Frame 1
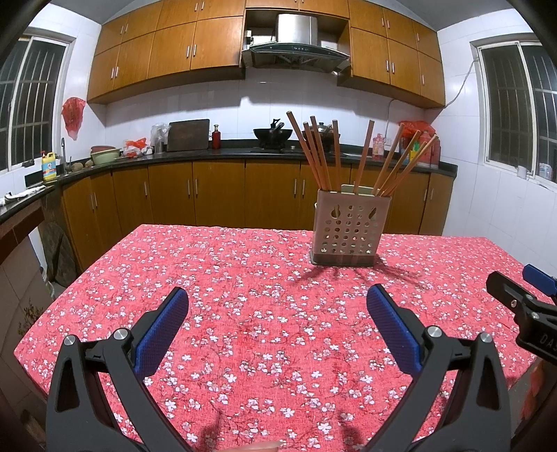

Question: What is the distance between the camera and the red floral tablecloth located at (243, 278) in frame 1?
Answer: around 0.346 m

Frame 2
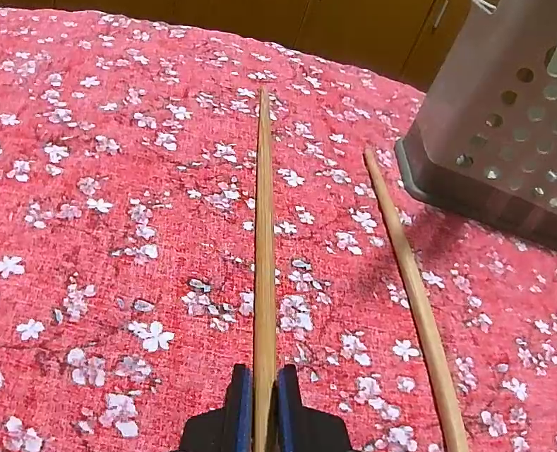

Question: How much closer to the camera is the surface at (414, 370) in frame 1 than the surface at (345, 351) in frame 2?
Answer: 0.093 m

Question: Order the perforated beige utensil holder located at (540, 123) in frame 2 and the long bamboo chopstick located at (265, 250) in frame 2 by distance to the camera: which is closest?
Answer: the long bamboo chopstick

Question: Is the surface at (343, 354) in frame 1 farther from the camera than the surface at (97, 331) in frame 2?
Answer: yes

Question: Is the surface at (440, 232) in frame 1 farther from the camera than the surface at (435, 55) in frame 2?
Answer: yes

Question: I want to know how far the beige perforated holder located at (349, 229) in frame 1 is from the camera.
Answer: around 0.365 m

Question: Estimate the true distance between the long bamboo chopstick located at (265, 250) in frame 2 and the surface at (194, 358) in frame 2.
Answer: around 0.051 m

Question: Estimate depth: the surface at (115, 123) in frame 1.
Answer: around 1.647 m

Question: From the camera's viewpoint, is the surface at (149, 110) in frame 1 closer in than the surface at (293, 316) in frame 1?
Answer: no

